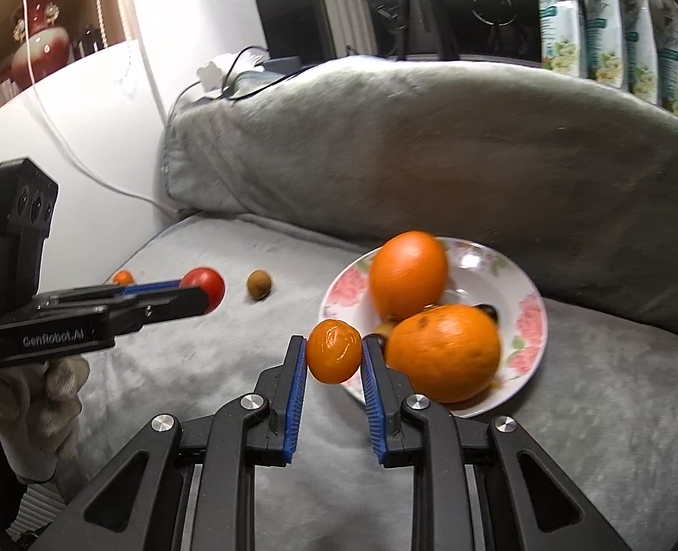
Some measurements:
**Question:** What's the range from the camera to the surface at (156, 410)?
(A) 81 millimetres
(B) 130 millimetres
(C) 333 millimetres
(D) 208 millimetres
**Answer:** (D)

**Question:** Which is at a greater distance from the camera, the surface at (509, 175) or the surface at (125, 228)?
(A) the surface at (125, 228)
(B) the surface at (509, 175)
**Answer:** (A)

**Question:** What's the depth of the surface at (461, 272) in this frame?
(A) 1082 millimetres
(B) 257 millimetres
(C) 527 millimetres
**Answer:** (B)

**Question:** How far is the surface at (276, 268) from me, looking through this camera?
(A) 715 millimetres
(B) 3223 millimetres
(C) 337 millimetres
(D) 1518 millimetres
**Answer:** (C)

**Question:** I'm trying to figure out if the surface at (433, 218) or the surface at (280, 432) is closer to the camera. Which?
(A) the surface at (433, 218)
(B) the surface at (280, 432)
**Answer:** (B)

